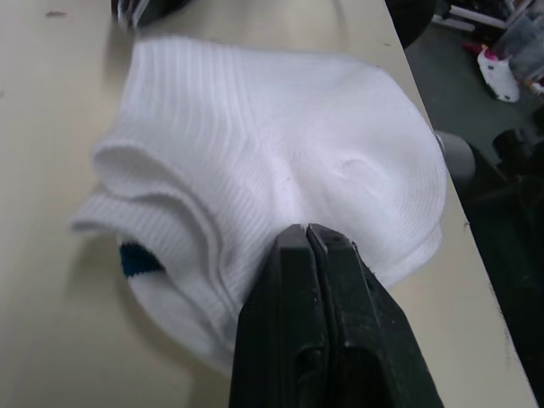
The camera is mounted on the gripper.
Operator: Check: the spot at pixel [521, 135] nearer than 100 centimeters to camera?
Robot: yep
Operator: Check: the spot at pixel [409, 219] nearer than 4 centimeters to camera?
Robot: nope
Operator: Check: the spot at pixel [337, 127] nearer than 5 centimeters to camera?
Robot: nope
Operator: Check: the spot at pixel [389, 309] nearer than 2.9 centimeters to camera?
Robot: nope
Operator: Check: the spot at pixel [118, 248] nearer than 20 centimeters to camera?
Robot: yep
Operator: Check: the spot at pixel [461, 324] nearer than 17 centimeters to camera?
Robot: yep
